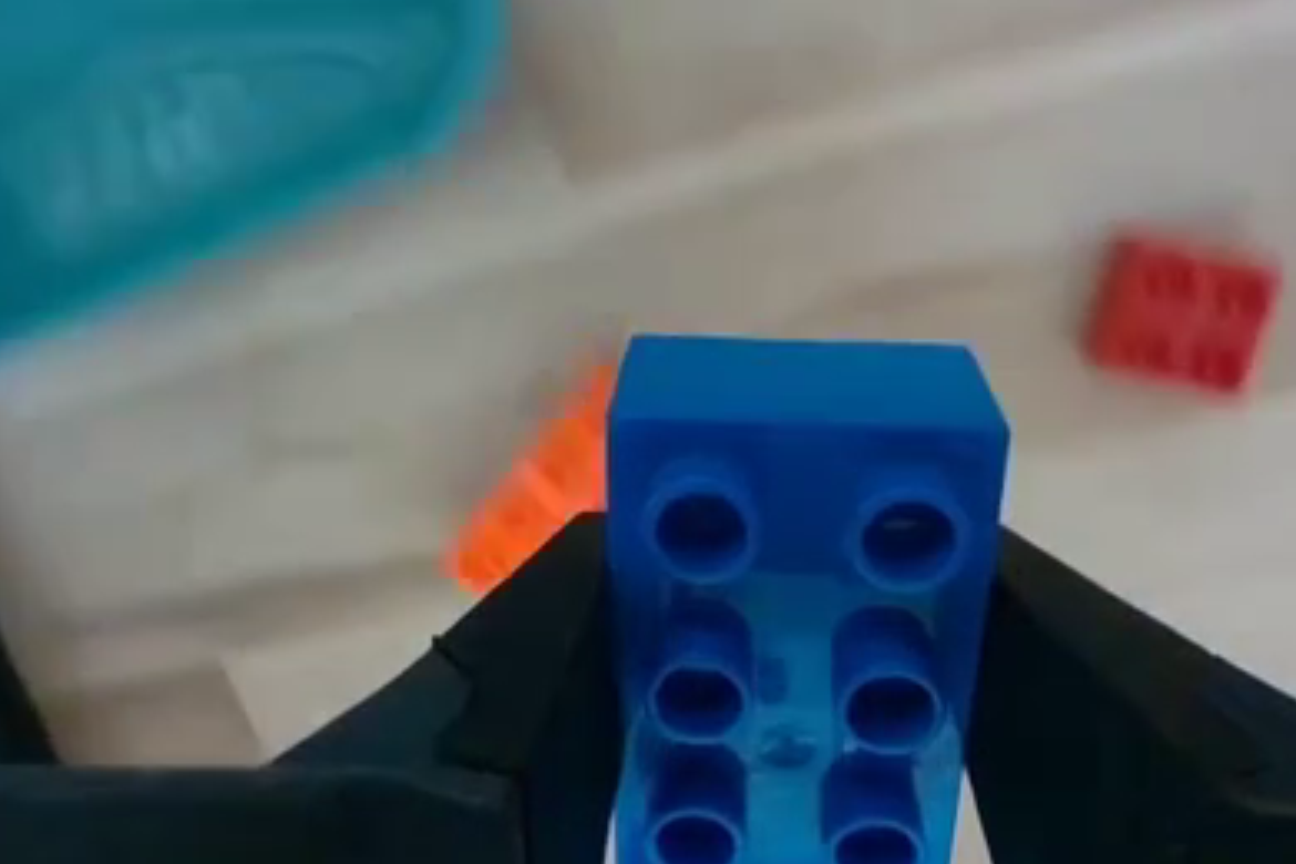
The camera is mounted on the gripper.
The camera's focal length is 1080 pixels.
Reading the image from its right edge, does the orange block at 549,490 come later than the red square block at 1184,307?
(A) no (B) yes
B
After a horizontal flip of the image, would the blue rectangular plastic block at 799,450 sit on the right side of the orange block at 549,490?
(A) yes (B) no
B
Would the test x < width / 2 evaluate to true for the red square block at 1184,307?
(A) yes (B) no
B
